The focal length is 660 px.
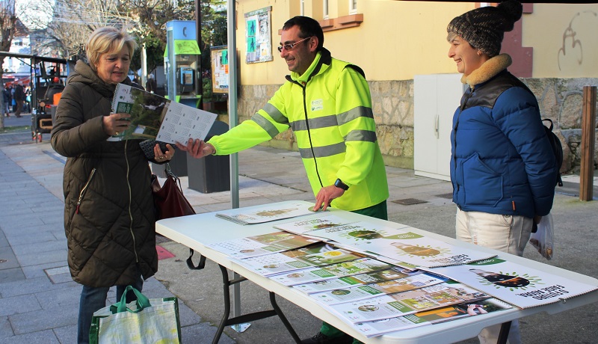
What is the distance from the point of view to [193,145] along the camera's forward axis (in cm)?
356

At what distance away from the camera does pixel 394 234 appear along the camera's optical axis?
2916mm

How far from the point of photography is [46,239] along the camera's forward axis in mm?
6977

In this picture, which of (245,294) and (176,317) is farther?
(245,294)

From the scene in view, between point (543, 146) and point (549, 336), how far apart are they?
1.70 m

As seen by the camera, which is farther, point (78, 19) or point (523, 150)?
point (78, 19)

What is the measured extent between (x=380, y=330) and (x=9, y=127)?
27.9 m

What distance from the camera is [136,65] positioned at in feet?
114

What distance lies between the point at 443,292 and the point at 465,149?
120cm

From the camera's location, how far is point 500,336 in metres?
2.23

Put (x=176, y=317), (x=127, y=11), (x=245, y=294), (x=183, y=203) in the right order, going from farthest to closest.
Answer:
(x=127, y=11) → (x=245, y=294) → (x=183, y=203) → (x=176, y=317)

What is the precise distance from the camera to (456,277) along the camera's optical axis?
227 cm

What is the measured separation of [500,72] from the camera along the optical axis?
3127mm

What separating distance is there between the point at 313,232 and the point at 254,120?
1.14 meters

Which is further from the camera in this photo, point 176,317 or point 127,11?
point 127,11

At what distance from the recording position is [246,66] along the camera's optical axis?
57.3 ft

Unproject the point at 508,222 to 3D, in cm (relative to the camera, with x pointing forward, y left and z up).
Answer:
(312, -99, -24)

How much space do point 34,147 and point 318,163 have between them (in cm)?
1602

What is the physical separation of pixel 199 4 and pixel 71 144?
37.4ft

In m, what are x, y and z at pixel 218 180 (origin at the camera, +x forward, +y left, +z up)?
(9.58, 1.17, -0.13)

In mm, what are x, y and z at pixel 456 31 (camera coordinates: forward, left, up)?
(3195, -764, 684)

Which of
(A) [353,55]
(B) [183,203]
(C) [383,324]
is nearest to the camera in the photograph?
(C) [383,324]

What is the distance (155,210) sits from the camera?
3555 mm
